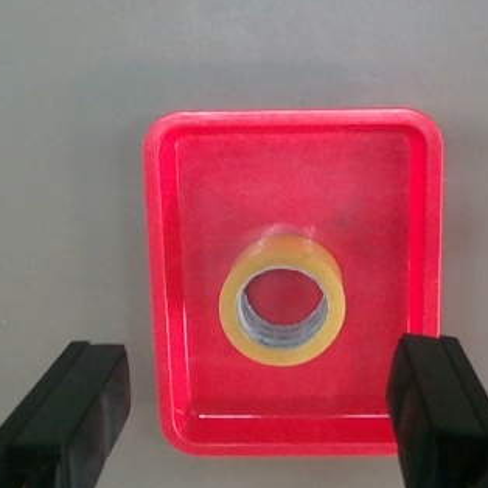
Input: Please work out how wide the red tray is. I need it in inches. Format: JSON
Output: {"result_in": 10.3}
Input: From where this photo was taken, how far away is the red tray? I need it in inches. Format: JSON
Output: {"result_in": 22.1}
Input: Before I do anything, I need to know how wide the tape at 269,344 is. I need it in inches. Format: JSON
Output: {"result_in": 4.4}
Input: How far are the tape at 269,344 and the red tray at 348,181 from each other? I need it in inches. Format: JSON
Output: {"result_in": 6.5}
